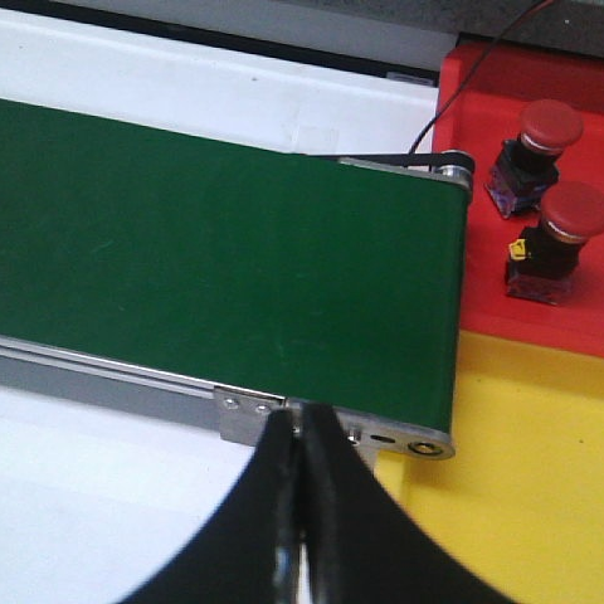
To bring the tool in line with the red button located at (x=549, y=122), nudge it right.
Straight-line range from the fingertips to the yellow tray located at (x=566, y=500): 271 millimeters.
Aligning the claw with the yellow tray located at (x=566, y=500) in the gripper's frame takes 140 millimeters right and 152 millimeters down.
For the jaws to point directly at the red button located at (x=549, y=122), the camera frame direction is up.
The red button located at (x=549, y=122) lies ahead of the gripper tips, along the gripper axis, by 290 millimeters.
